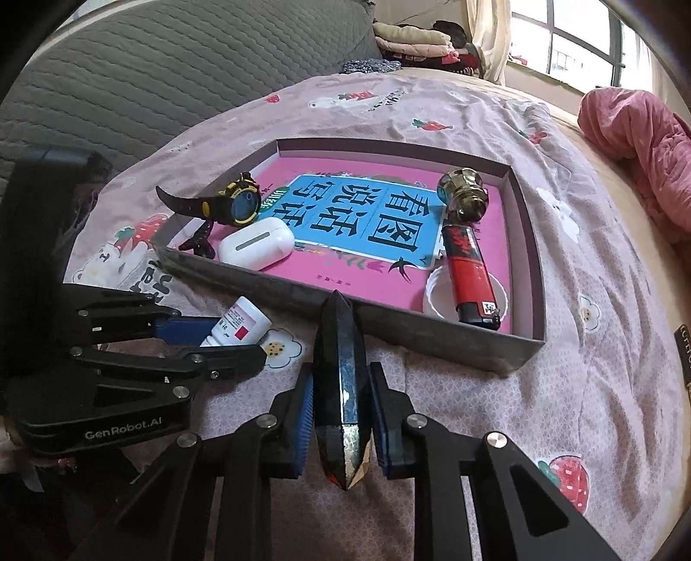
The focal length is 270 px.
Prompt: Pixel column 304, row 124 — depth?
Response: around 16.2 inches

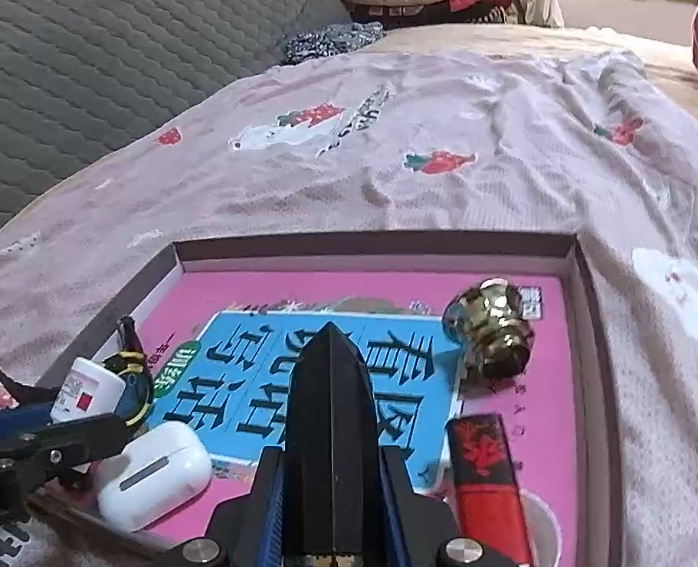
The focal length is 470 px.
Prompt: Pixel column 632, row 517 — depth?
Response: around 5.6 inches

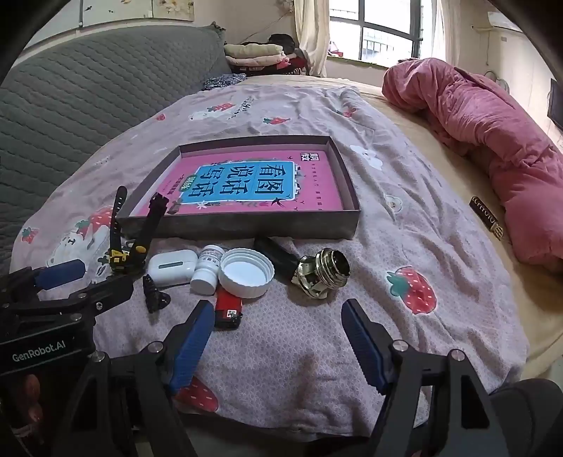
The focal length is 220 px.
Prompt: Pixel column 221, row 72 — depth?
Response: around 49.6 inches

